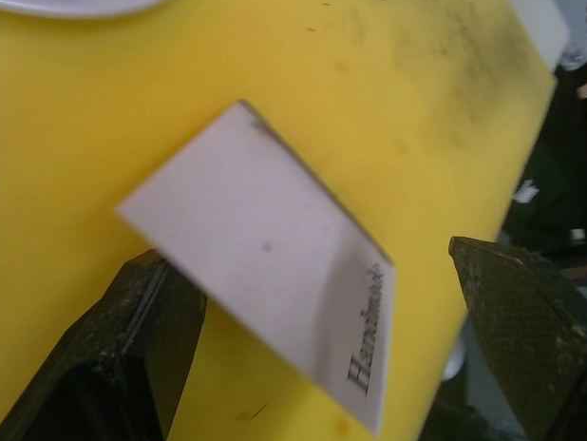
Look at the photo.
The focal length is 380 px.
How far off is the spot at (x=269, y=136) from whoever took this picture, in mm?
Estimated at 114 mm.

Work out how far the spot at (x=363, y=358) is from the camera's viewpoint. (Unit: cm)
9.6 cm or so.

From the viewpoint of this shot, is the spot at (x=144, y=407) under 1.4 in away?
No

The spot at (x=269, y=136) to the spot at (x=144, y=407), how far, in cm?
7.8 cm

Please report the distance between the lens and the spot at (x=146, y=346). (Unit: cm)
It's about 6.1 cm away.

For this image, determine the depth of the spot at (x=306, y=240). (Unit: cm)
About 10.3 cm.

